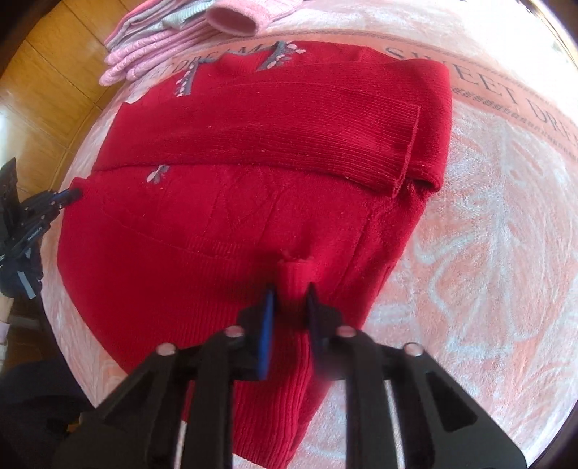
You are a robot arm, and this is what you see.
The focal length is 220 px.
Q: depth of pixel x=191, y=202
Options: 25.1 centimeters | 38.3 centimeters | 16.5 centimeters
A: 16.5 centimeters
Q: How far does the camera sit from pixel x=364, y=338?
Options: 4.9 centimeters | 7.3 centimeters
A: 7.3 centimeters
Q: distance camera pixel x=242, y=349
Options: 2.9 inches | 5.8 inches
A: 2.9 inches
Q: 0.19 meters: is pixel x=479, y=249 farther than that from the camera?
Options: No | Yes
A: No
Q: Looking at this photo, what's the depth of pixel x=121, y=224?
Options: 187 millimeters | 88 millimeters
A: 187 millimeters
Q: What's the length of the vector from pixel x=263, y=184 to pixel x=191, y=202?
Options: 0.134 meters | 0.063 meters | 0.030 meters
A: 0.063 meters
